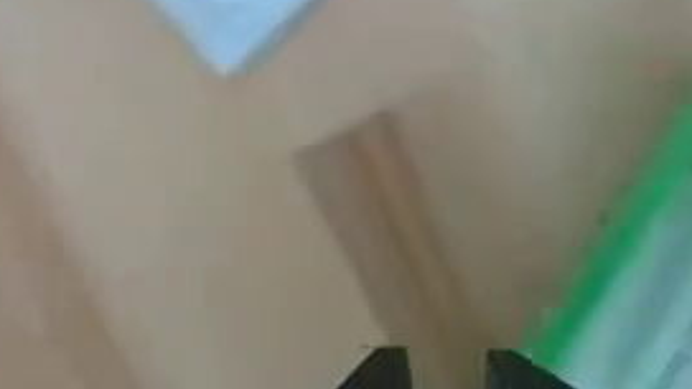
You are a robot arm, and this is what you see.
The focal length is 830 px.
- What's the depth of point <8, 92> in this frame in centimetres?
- 18.7 centimetres
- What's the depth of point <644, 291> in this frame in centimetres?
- 13.5 centimetres
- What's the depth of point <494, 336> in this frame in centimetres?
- 18.1 centimetres
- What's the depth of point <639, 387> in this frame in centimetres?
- 13.5 centimetres
